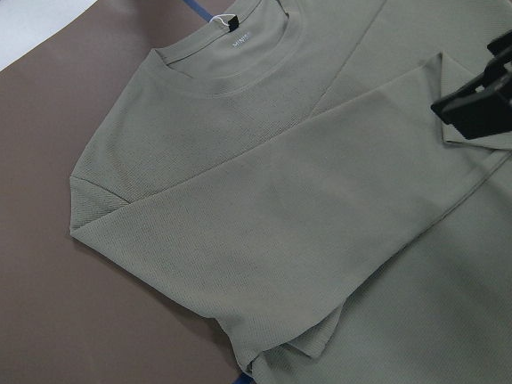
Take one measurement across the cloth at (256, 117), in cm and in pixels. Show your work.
True span ≈ 34.2 cm
Endpoints: (150, 52), (433, 226)
Span in the image = √((433 − 150)² + (226 − 52)²) = 332 px
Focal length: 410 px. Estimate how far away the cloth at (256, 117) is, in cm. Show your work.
Distance from the camera = focal length × true span ÷ span in the image = 410 × 34.2 ÷ 332 = 42.2 cm
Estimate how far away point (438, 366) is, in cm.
34.0
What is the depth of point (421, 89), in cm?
43.8
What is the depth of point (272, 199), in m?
0.40
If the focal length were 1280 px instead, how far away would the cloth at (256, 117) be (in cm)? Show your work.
Distance from the camera = focal length × true span ÷ span in the image = 1280 × 34.2 ÷ 332 = 131.9 cm
